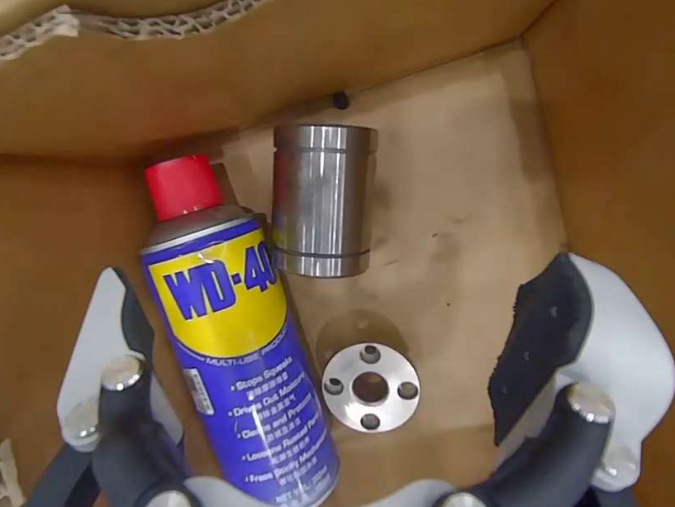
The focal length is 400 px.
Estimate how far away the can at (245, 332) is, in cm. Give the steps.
Physical size ≈ 6.0 cm
Edge pixels: (175, 355), (293, 318)
Apparent size = √((293 − 175)² + (355 − 318)²) = 124 px
Depth = focal length × physical size / apparent size = 400 × 6.0 / 124 = 19.4 cm
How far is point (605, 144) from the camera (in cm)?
14.5
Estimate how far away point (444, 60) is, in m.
0.195
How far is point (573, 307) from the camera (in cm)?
7.9
